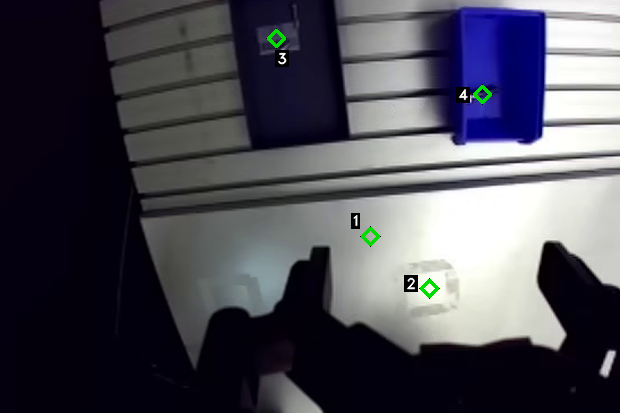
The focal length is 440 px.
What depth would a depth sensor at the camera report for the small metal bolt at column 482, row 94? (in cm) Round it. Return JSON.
{"value_cm": 53}

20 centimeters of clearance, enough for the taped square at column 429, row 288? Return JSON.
{"value": true}

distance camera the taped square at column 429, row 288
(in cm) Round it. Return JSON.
{"value_cm": 63}

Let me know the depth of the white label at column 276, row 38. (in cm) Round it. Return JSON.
{"value_cm": 50}

